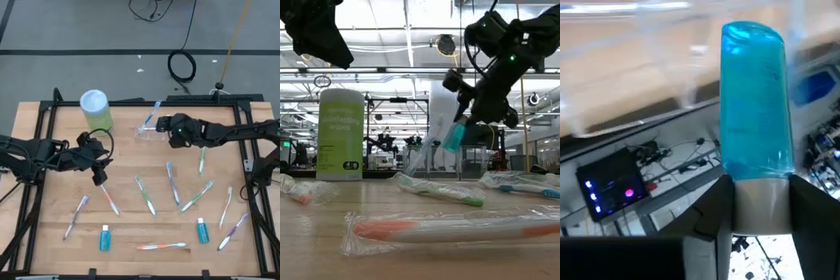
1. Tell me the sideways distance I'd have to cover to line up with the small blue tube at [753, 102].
0.4 centimetres left
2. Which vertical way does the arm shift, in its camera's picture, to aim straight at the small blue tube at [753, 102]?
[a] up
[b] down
a
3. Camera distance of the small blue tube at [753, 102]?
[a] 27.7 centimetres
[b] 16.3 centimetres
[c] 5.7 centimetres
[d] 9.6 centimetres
d
